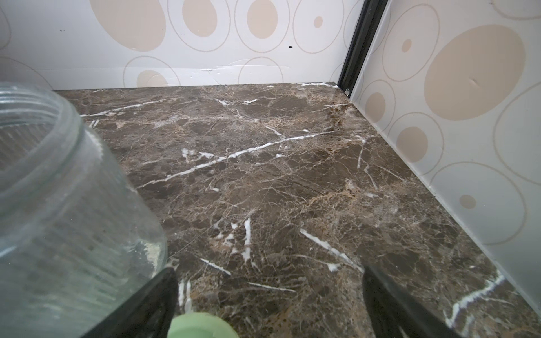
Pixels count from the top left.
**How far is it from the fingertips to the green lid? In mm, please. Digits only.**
78

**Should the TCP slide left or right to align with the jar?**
left

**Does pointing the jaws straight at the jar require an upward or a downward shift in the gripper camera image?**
up

